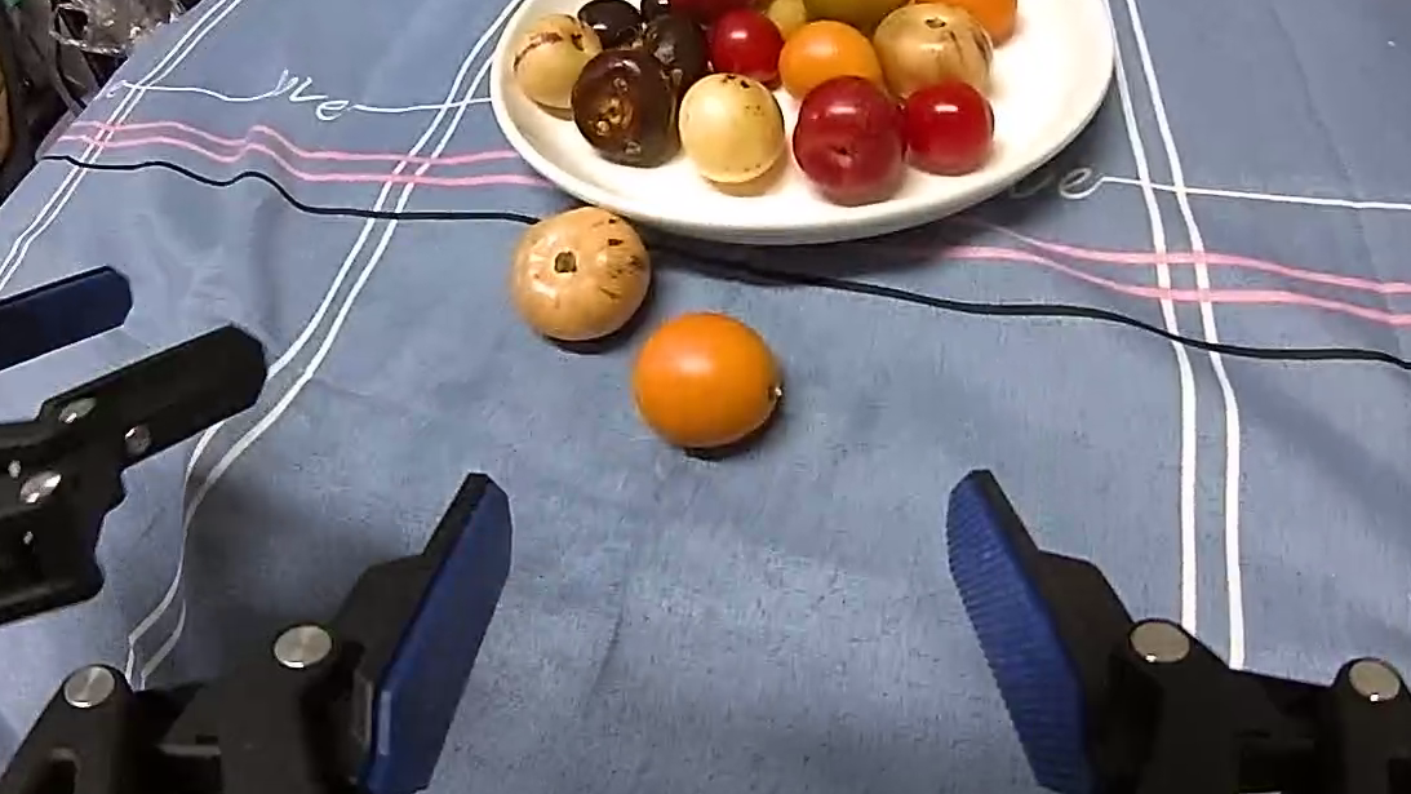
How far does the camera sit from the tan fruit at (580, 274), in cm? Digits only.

24.2

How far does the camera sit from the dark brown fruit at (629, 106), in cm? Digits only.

28.0

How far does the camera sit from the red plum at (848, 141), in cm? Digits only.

25.0

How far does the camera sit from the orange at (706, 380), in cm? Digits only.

20.7

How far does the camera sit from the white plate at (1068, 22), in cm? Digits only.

29.9

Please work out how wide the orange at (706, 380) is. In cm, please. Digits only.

4.0

